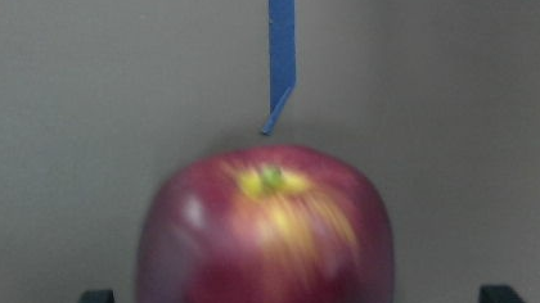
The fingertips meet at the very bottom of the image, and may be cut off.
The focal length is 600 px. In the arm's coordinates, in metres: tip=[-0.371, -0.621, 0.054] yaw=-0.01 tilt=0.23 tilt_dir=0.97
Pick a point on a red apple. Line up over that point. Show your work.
Red apple: pixel (266, 261)
Going straight down, the gripper lands at: (278, 281)
Error right in the picture ≈ -0.004 m
Error up in the picture ≈ 0.006 m
Picture right, in the arm's axes = (cos(yaw), sin(yaw)) = (cos(-0.01), sin(-0.01)) = (1.000, -0.010)
Picture up, in the arm's axes = (-sin(yaw), cos(yaw)) = (0.010, 1.000)
Move = error right × picture right + error up × picture up = -0.004 × (1.000, -0.010) + 0.006 × (0.010, 1.000) = (-0.004, 0.006) m
Target = tip + move = (-0.371, -0.621) + (-0.004, 0.006) = (-0.375, -0.615) m
Length of the move = √((-0.004)² + 0.006²) = 0.007 m
Lined up already (within 0.02 m)? 0.007 < 0.02, so yes
